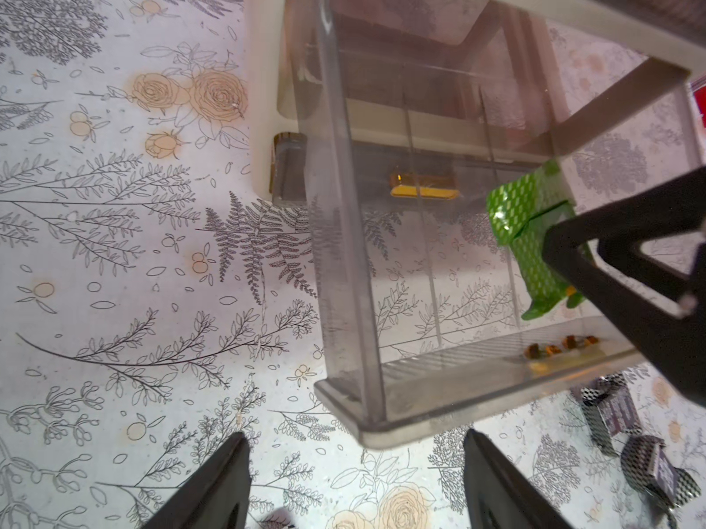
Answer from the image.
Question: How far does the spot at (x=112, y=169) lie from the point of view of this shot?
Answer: 7.6 inches

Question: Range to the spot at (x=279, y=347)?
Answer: 7.7 inches

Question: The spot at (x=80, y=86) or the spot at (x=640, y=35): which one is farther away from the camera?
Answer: the spot at (x=80, y=86)

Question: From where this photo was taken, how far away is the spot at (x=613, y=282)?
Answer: 4.1 inches

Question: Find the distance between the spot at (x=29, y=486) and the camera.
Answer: 5.8 inches

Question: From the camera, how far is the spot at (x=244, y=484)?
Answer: 3.6 inches

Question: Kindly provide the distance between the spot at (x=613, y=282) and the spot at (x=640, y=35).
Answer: 3.3 inches

